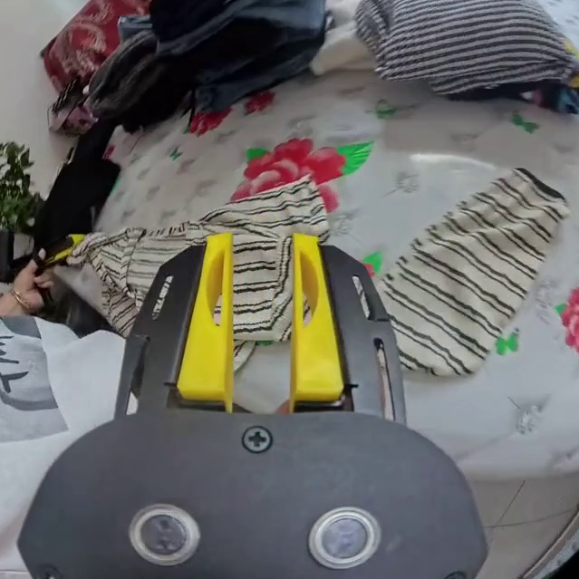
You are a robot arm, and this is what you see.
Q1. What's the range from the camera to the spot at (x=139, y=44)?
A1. roughly 356 mm

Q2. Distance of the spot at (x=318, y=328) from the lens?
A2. roughly 80 mm

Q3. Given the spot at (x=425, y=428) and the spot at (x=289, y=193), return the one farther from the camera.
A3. the spot at (x=289, y=193)

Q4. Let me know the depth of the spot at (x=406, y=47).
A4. roughly 214 mm

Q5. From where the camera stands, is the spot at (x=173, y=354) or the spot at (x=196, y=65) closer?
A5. the spot at (x=173, y=354)

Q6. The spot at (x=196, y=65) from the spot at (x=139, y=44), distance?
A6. roughly 239 mm

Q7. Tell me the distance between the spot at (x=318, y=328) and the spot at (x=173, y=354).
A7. roughly 44 mm

